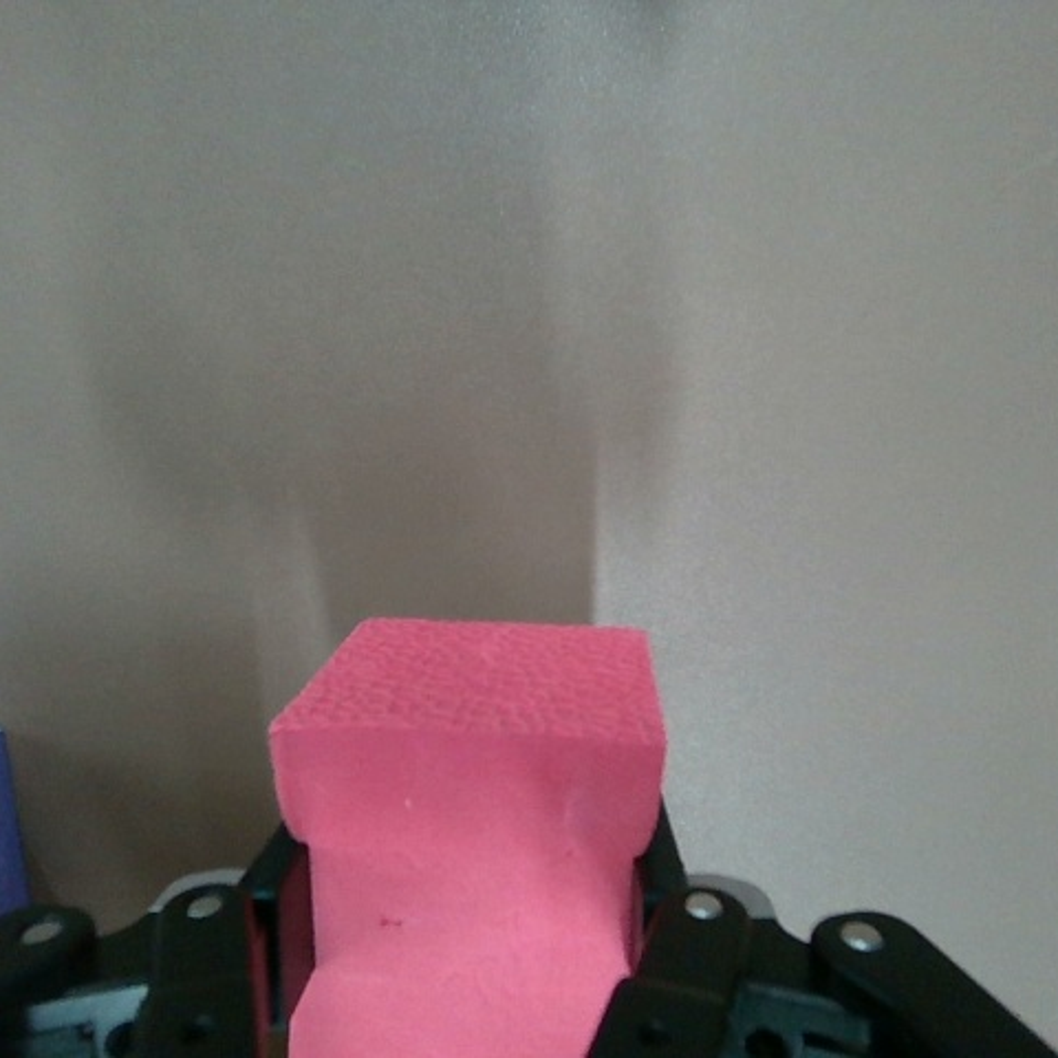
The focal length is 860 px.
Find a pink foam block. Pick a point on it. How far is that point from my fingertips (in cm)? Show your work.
Where the fingertips would meet: at (480, 861), depth ≈ 16.4 cm
Pink foam block: at (470, 770), depth ≈ 12.6 cm
Forward = object depth - fingertip depth = 12.6 - 16.4 = -3.8 cm
Right of the fingertips ≈ 0.1 cm
Down from the fingertips ≈ -2.8 cm
Straight-line distance = √(forward² + right² + down²) = √((-3.8)² + 0.1² + (-2.8)²) = 4.7 cm
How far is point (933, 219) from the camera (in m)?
0.207
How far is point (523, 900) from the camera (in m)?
0.130
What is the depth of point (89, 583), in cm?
22.6
